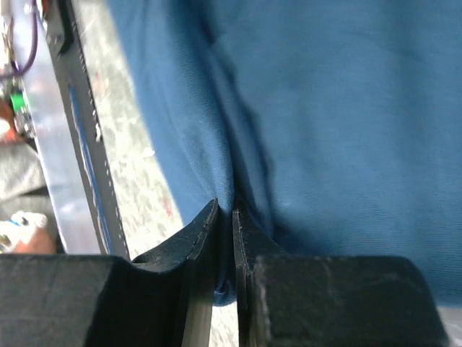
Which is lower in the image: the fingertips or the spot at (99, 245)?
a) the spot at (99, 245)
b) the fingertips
a) the spot at (99, 245)
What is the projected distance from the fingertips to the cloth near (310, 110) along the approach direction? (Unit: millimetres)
10 millimetres
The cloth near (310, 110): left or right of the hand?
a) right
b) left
a) right
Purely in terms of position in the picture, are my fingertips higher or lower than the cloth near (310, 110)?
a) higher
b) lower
b) lower
